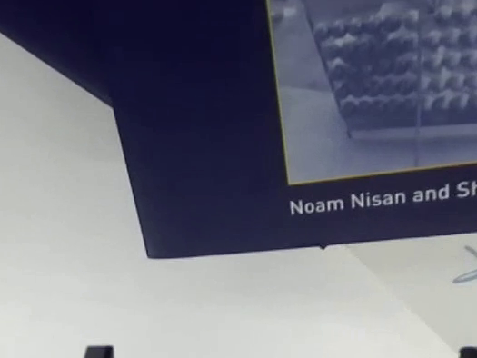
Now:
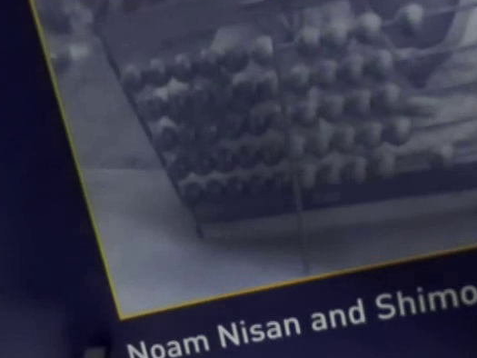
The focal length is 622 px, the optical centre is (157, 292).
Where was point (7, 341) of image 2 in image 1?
[272, 143]
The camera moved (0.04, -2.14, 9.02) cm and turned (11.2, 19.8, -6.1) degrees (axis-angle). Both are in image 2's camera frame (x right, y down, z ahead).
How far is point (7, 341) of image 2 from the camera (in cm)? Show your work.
In image 1: (272, 143)
Lens distortion: small
Without the rotation = (272, 143) rotated by (-11.2, -19.8, 6.1) degrees = (63, 270)
Shift in y = 270 − 341 = -71 px
Pixels from centre = 270 − 292 = -22 px
Depth = (focal length × move down − pixels from centre × move ahead) / shift = (622 × (-2.14) − (-22) × 9.02) / (-71) = (-1331.08 − (-198.44)) / (-71) = -1132.64 / (-71) = 16.0 cm
